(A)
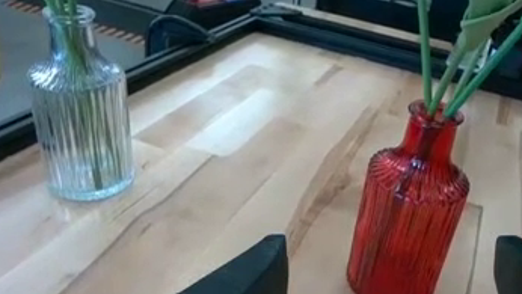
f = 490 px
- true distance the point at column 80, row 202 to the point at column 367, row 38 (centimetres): 48.2
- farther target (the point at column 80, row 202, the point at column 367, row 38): point at column 367, row 38
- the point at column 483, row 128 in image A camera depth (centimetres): 52.0
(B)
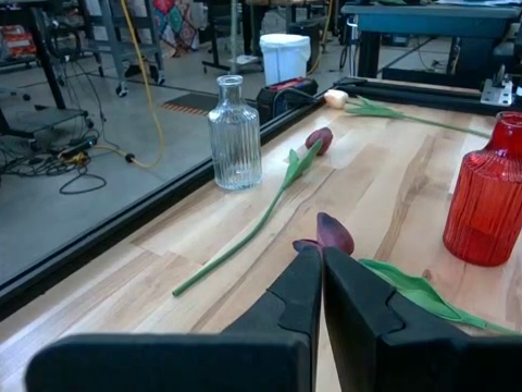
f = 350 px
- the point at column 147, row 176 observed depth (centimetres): 237.2
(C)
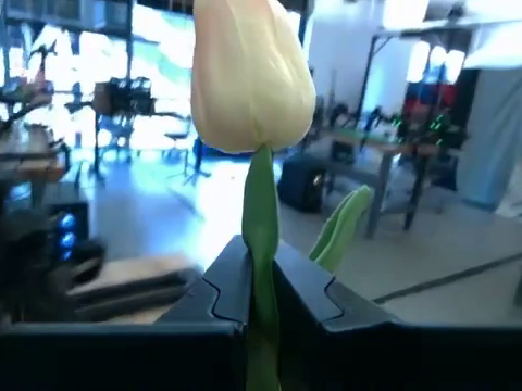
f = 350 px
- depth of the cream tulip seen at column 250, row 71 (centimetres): 8.8
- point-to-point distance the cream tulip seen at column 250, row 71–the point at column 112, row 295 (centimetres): 61.0
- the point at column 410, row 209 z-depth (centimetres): 359.0
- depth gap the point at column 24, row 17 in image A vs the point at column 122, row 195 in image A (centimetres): 290.5
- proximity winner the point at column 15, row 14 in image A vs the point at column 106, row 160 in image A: point at column 106, row 160 in image A
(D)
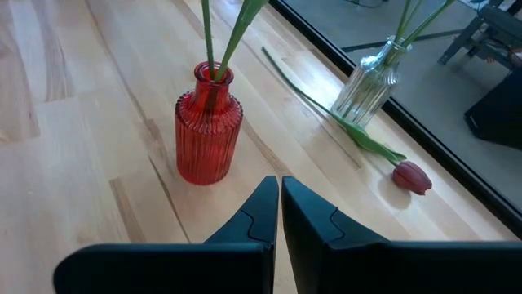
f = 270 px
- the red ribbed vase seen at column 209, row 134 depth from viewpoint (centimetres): 22.0
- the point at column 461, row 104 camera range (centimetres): 216.3
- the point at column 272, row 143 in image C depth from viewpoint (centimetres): 9.5
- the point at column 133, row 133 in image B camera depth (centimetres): 305.6
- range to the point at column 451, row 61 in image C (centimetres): 470.0
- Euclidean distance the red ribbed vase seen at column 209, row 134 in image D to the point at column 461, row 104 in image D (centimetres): 261.0
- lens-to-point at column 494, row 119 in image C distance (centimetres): 441.0
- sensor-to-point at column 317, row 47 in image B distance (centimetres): 457.4
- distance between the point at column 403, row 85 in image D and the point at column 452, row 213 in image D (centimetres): 210.5
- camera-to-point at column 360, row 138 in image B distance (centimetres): 55.2
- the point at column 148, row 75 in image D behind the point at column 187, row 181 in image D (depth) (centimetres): 8.4
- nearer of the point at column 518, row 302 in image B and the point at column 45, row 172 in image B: point at column 518, row 302 in image B
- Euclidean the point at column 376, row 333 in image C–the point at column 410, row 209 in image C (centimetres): 382.8
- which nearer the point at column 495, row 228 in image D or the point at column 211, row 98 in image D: point at column 211, row 98 in image D
